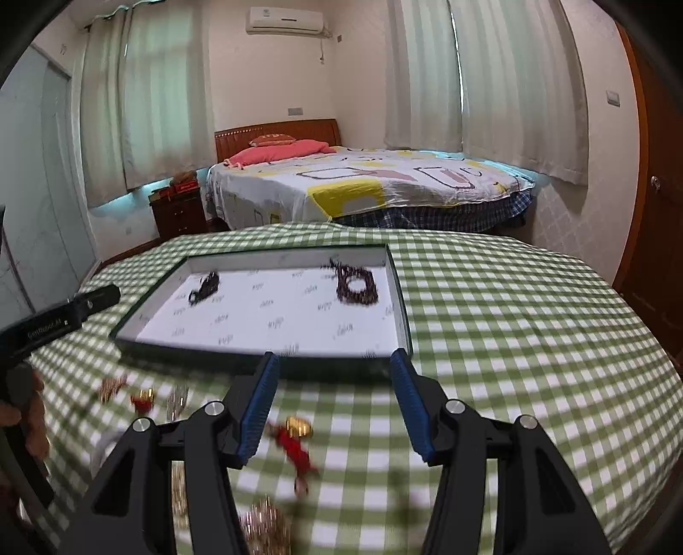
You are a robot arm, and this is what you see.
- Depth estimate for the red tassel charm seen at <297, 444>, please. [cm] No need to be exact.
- ~16 cm
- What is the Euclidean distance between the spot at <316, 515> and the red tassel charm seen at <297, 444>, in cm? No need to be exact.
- ~5 cm
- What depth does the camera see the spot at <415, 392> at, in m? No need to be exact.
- ~0.09 m
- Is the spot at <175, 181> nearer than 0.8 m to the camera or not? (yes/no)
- no
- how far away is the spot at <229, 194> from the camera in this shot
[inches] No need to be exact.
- ~52 in
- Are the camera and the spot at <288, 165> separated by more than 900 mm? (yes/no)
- yes
